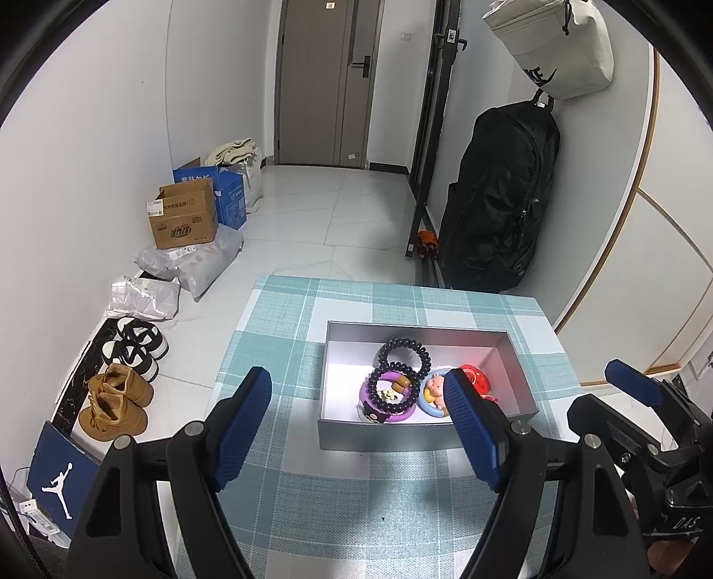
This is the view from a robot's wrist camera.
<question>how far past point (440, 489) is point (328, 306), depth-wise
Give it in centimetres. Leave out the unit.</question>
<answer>15.9</answer>
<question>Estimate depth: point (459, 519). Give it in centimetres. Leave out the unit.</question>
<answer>16.4</answer>
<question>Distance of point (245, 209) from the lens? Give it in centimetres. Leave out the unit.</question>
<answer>134.4</answer>
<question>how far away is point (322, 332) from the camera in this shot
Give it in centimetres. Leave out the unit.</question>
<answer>31.4</answer>
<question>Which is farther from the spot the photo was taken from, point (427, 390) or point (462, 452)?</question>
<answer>point (427, 390)</answer>
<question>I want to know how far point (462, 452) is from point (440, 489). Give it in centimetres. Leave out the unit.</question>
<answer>4.3</answer>
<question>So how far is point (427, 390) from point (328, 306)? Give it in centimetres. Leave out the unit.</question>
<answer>16.2</answer>
